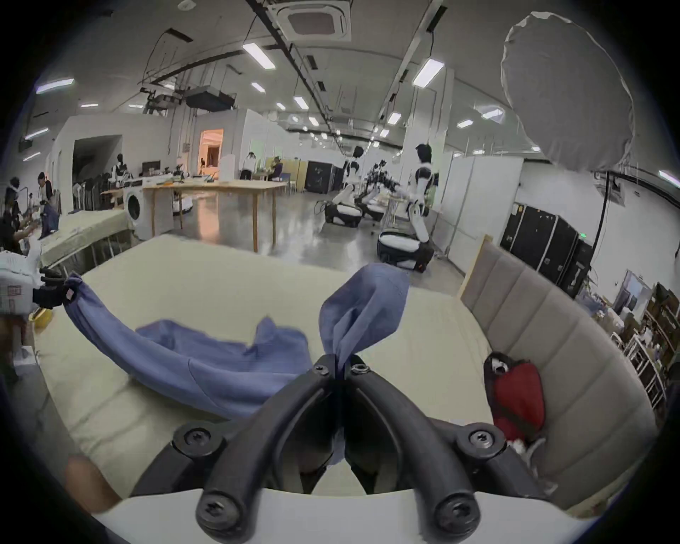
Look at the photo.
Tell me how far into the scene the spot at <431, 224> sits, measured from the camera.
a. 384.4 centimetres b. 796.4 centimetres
a. 384.4 centimetres
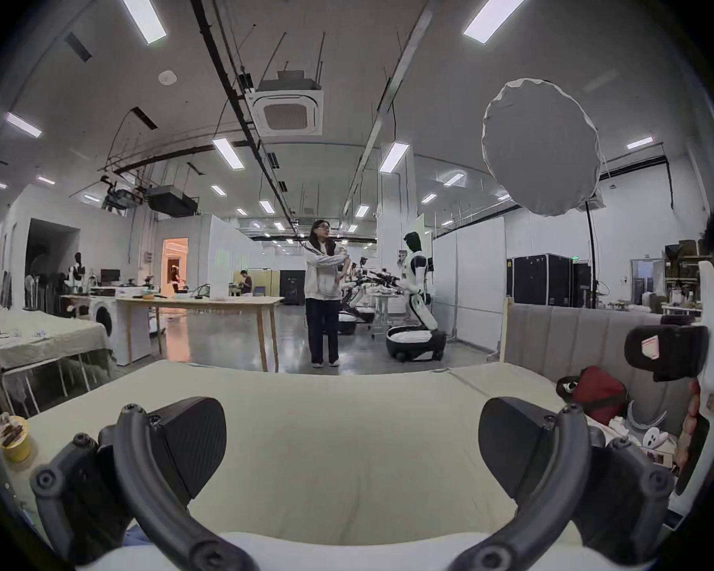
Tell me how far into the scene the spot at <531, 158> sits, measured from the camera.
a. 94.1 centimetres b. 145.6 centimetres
a. 94.1 centimetres
